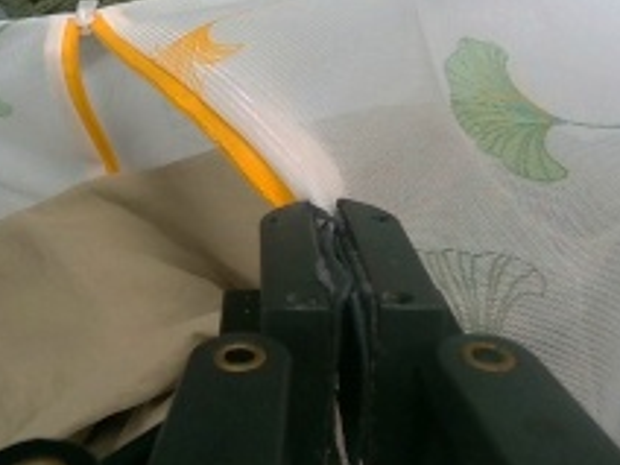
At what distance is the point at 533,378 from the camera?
0.070 meters

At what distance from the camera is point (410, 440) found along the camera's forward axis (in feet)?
0.262

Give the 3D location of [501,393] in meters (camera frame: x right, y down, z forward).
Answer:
(0.019, 0.016, 0.067)

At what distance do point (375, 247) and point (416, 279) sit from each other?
0.012m

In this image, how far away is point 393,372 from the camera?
0.260ft

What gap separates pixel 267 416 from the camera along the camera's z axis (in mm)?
63

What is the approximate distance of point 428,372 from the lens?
74 millimetres

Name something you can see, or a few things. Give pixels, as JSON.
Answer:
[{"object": "mesh bag", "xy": [560, 147]}]

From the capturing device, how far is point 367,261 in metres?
0.092

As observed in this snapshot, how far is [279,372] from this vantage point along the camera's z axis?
0.069 metres

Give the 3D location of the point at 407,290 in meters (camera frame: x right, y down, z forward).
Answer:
(0.013, 0.008, 0.084)

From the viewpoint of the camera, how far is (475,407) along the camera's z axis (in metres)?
0.064
